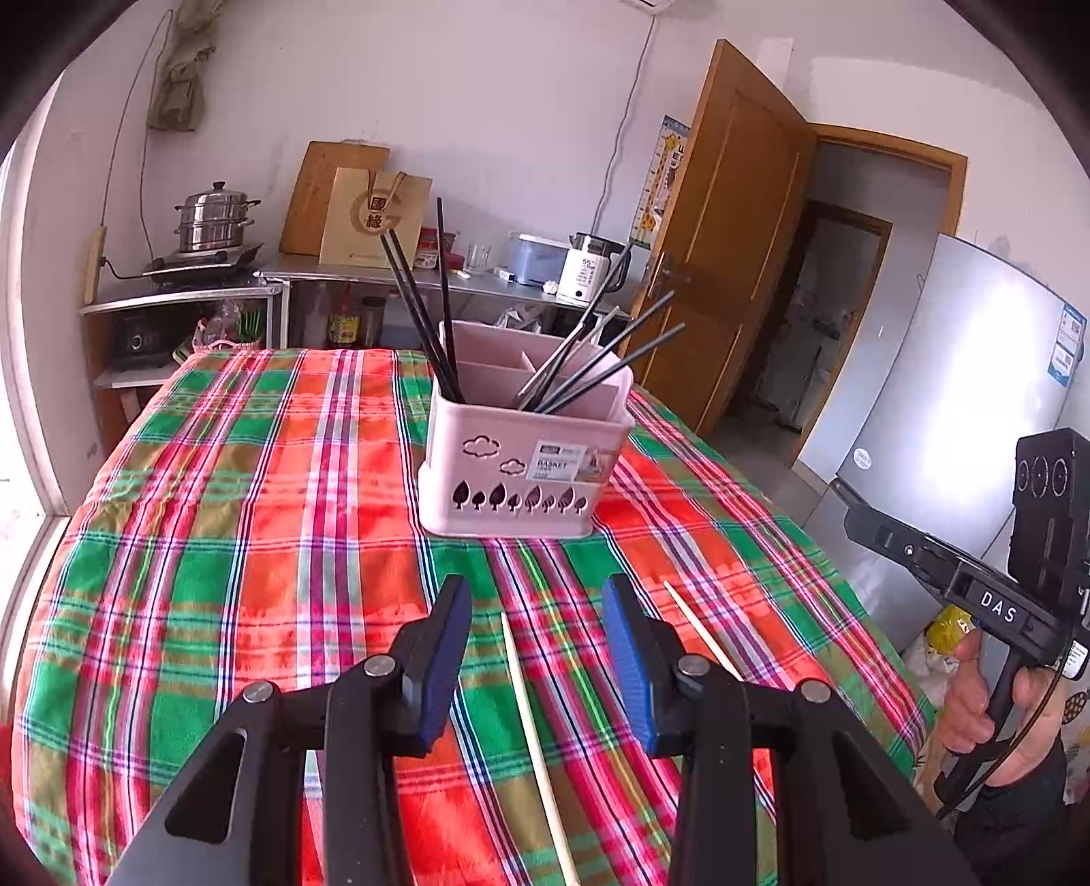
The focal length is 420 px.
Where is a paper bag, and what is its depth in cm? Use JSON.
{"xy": [368, 204], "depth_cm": 99.5}
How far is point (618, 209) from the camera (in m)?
1.53
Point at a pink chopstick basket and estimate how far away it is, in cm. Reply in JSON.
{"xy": [501, 471], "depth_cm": 30.2}
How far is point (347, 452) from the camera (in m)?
0.36
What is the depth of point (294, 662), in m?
0.19
